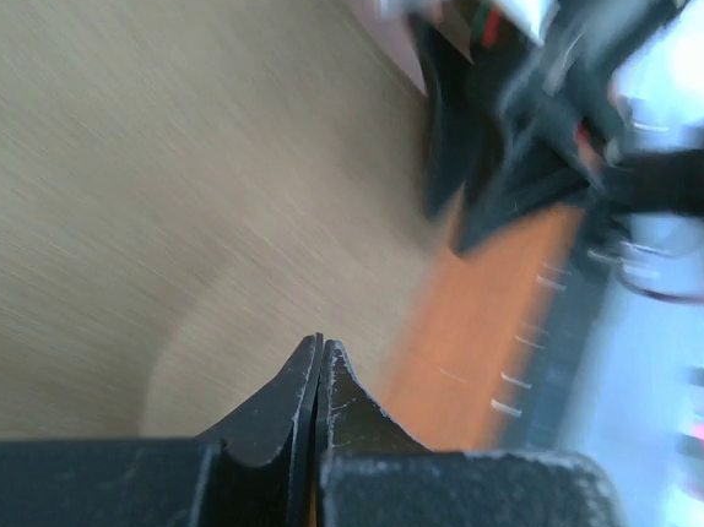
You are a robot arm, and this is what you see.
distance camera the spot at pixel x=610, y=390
50.5 cm

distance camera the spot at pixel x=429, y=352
30.7 cm

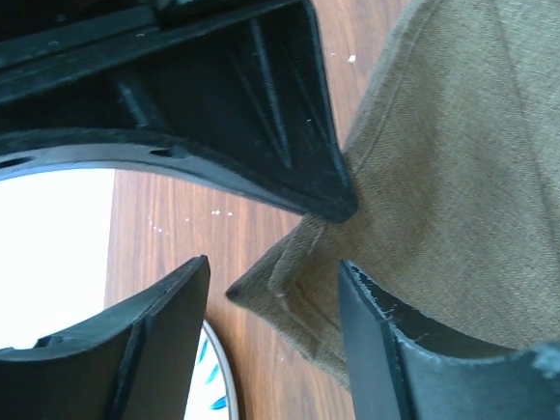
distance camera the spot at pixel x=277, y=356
26.7 cm

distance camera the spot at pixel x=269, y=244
29.6 cm

